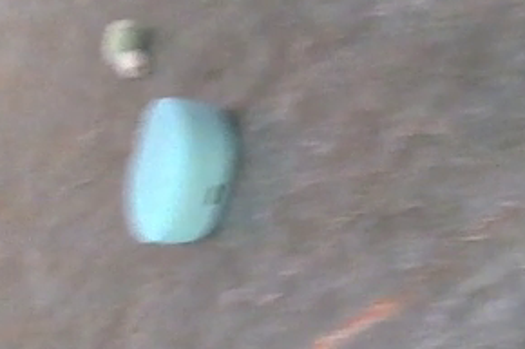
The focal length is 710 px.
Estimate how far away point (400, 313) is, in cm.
21.2
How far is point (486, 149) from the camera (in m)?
0.19
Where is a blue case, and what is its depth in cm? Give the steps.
Location: (180, 170)
Edges: (169, 243), (193, 101)
Size in the image = √((193 - 169)² + (243 - 101)²) = 144 px
Actual size ≈ 5.7 cm
Distance from the camera = focal length · actual size / size in the image = 710 · 5.7 / 144 = 28.1 cm
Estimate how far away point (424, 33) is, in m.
0.20
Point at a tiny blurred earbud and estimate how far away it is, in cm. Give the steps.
Location: (129, 47)
Edges: (123, 76), (127, 20)
Size in the image = √((127 - 123)² + (76 - 20)²) = 56 px
Actual size ≈ 2.6 cm
Distance from the camera = focal length · actual size / size in the image = 710 · 2.6 / 56 = 33.0 cm
